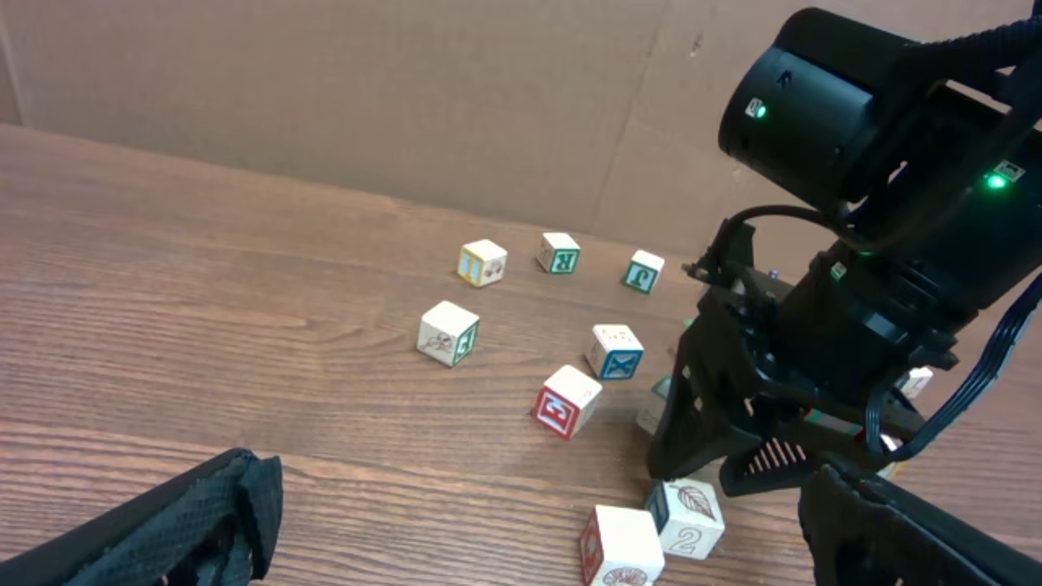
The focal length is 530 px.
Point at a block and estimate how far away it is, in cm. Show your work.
Location: (621, 551)
Edge pixels: (580, 545), (658, 545)
Size in the image = 658 - 580 = 78 px
True size: about 3.8 cm
Distance from the camera = focal length * true size / size in the image = 530 * 3.8 / 78 = 25.8 cm
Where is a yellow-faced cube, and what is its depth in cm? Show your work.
Location: (482, 254)
Edge pixels: (479, 286), (485, 239)
Size in the image = sqrt((485 - 479)^2 + (286 - 239)^2) = 47 px
True size: about 4.2 cm
Distance from the camera = focal length * true size / size in the image = 530 * 4.2 / 47 = 47.4 cm
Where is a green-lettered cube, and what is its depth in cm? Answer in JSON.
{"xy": [559, 251], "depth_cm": 51.3}
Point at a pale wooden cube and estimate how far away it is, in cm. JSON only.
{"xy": [681, 503], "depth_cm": 27.5}
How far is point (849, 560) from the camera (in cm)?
8.2
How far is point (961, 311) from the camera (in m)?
0.197
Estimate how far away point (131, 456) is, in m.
0.259
